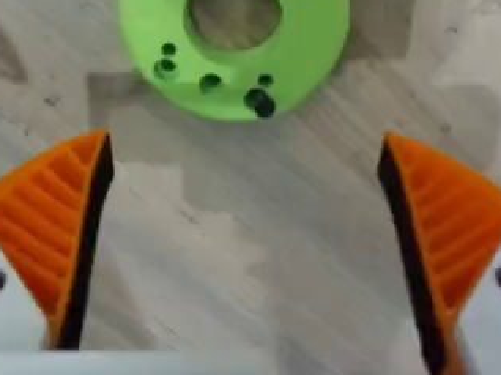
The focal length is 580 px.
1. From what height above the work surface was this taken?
23.5 cm
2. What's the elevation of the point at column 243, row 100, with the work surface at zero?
1.8 cm
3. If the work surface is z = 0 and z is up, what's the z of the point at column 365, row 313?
0.0 cm
